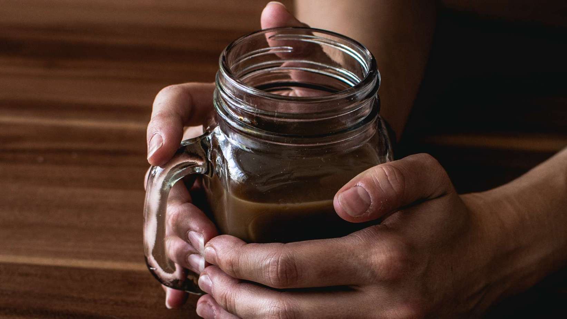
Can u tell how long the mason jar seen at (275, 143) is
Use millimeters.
I'd say 132 millimeters.
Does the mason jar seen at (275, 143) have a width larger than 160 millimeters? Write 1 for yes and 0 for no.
0
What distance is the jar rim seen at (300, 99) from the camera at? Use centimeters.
The depth is 33.9 centimeters.
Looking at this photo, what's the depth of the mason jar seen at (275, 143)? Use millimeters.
350 millimeters, roughly.
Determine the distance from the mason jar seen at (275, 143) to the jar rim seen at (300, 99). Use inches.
Estimated: 0.9 inches.
